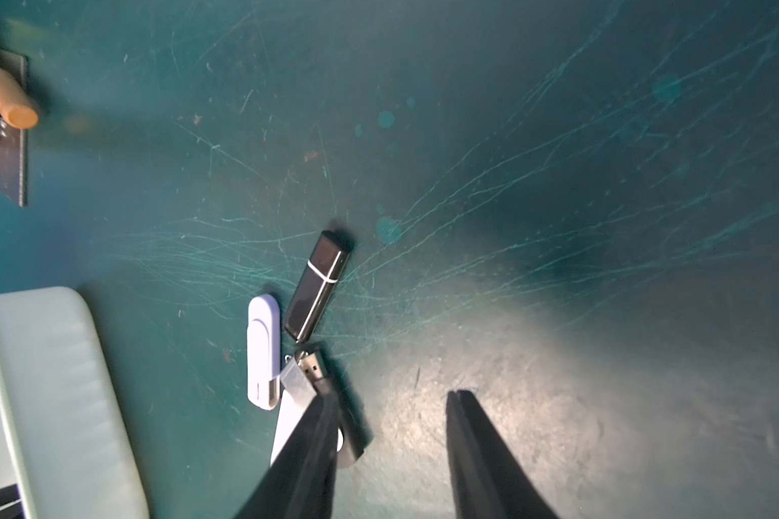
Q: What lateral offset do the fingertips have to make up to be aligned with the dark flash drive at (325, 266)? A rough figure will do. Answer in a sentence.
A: Seen from the wrist camera, the dark flash drive at (325, 266) is offset from the fingertips by 1 in left.
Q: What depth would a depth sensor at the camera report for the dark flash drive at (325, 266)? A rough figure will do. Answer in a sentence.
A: The dark flash drive at (325, 266) has a depth from the camera of 7 in.
